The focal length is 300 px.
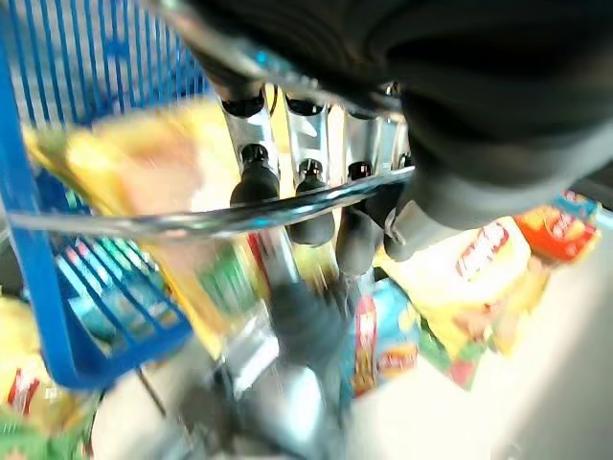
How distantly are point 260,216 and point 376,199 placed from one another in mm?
46

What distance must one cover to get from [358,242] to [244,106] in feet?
0.228

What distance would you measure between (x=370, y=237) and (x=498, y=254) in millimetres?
393

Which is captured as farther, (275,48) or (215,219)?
(215,219)

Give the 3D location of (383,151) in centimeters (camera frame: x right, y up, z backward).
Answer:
(2.9, 3.9, -12.2)

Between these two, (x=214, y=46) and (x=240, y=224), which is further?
(x=240, y=224)

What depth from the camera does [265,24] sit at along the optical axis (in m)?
0.062

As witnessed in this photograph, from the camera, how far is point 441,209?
0.078m

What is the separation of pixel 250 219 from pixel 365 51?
0.059 m

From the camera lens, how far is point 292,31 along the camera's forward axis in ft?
0.205

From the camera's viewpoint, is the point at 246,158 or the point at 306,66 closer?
the point at 306,66

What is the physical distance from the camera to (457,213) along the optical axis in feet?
0.250

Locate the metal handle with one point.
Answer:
[192,219]

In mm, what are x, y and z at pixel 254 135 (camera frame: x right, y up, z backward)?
(-24, 45, -120)

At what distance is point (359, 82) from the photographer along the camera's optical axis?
0.257 feet

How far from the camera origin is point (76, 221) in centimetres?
10.9

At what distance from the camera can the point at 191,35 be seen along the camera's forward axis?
65 millimetres

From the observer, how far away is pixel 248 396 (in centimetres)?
20.4
